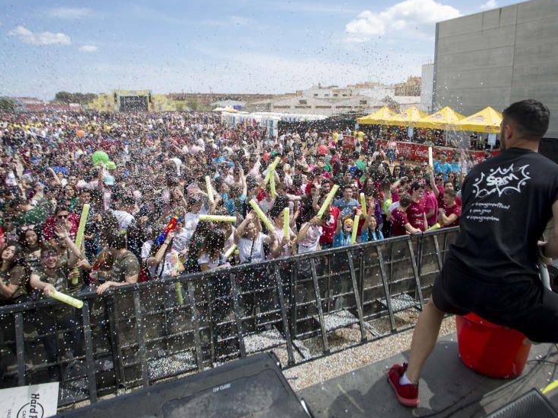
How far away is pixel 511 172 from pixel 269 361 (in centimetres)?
155

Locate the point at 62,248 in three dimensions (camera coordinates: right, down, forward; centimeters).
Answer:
(-258, 47, 461)

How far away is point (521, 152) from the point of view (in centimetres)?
191

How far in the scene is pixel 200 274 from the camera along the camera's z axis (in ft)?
10.6

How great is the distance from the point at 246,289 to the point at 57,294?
5.26 feet

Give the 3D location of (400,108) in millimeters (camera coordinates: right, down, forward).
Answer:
(11851, -9771, 36217)

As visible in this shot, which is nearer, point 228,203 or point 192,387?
point 192,387

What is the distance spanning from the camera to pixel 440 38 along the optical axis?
2620cm

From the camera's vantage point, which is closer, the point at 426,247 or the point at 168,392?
the point at 168,392

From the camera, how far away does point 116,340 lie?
3.18 metres

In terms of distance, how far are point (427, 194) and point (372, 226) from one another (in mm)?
1394

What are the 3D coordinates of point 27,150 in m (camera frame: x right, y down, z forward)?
(-11.94, -2.78, 18.45)

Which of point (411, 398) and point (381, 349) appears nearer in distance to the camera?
point (411, 398)

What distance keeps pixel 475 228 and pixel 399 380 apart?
1078mm

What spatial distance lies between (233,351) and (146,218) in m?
3.12

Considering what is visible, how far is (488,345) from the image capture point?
248cm

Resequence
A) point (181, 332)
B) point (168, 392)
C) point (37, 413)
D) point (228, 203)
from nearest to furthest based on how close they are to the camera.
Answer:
point (168, 392), point (37, 413), point (181, 332), point (228, 203)

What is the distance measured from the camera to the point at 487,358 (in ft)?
8.26

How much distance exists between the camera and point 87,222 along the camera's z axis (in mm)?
6343

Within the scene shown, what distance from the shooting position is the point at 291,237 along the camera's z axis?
15.3 ft

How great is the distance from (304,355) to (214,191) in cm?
452

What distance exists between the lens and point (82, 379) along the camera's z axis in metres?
3.19

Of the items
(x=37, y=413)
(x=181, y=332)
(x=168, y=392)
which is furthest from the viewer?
(x=181, y=332)
